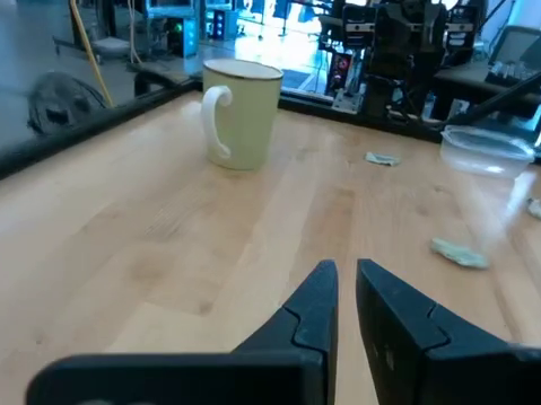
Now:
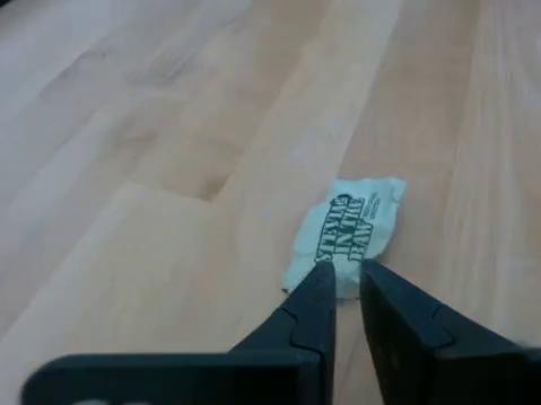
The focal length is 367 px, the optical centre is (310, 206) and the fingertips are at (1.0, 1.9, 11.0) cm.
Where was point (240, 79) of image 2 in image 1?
[214, 243]
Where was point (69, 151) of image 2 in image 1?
[98, 280]
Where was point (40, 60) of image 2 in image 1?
[62, 216]
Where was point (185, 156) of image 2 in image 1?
[184, 288]
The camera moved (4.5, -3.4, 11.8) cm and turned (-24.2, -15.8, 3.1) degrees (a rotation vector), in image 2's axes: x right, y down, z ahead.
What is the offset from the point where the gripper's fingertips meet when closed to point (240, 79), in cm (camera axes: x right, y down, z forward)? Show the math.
In image 1: (214, 243)
Lens distortion: small
Without the rotation = (214, 243) rotated by (24.2, 15.8, -3.1) degrees = (315, 87)
Shift in x = 315 - 240 = 75 px
Pixels from centre = 315 - 310 = 5 px
Depth = (focal length · move right - pixels from centre · move ahead) / shift = (367 · 4.5 - 5 · 11.8) / 75 = (1651.5 - 59) / 75 = 1592.5 / 75 = 21.2 cm
Right of the camera = (x - centre x) · depth / focal length = (240 - 310) · 21.2 / 367 = -4.0 cm
Down from the camera = (y - centre y) · depth / focal length = (79 - 206) · 21.2 / 367 = -7.3 cm
Offset = (right, down, depth) - fingertips = (-4.0, -7.3, 21.2) - (1.0, 1.9, 11.0) = (-5.0, -9.2, 10.2) cm
Between the fingers? no
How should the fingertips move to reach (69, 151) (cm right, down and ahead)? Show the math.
In image 1: (98, 280)
Lens distortion: small
Without the rotation = (98, 280) rotated by (24.2, 15.8, -3.1) degrees = (218, 130)
Shift in x = 218 - 69 = 149 px
Pixels from centre = 218 - 310 = -92 px
Depth = (focal length · move right - pixels from centre · move ahead) / shift = (367 · 4.5 - (-92) · 11.8) / 149 = (1651.5 - (-1085.6)) / 149 = 2737.1 / 149 = 18.4 cm
Right of the camera = (x - centre x) · depth / focal length = (69 - 310) · 18.4 / 367 = -12.1 cm
Down from the camera = (y - centre y) · depth / focal length = (151 - 206) · 18.4 / 367 = -2.8 cm
Offset = (right, down, depth) - fingertips = (-12.1, -2.8, 18.4) - (1.0, 1.9, 11.0) = (-13.1, -4.7, 7.4) cm
Between the fingers? no
